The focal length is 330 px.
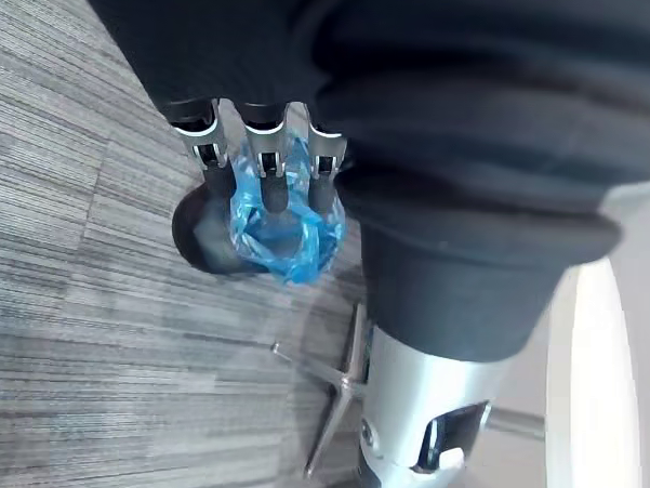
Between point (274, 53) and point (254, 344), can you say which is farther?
point (254, 344)

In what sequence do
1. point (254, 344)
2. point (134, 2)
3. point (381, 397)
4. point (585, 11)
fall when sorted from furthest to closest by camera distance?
point (254, 344) > point (381, 397) > point (134, 2) > point (585, 11)

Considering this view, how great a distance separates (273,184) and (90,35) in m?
0.565

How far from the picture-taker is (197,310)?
60.5cm

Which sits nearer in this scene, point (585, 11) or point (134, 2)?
point (585, 11)

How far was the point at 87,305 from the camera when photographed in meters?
0.496

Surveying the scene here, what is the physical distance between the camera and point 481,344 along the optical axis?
7.2cm

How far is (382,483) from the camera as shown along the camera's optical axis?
0.098 m

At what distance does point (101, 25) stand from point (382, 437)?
0.701m

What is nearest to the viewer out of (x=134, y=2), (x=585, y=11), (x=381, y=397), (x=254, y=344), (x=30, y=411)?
(x=585, y=11)

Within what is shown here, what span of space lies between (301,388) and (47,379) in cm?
45.6

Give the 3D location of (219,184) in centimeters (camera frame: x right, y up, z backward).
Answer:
(-5.1, 2.9, -16.0)

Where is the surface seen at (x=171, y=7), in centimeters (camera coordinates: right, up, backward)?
(-2.9, 4.4, -6.3)

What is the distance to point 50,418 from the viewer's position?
0.462 m

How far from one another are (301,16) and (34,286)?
574 mm

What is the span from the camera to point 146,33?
2.75 inches

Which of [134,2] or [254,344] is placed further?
[254,344]

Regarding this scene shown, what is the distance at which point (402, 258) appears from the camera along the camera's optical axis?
0.068 m

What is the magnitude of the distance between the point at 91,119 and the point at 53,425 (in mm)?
451

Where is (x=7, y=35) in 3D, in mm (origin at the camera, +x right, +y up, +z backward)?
(-437, 287, -456)

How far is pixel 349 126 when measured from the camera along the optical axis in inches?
2.54

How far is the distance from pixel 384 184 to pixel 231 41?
1.70 inches

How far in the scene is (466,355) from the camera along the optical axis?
0.073 meters
